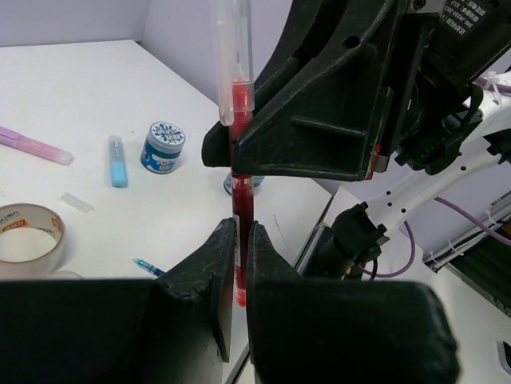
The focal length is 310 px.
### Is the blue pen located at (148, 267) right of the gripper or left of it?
Left.

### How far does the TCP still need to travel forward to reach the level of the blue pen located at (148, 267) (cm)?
Approx. 11.5 cm.

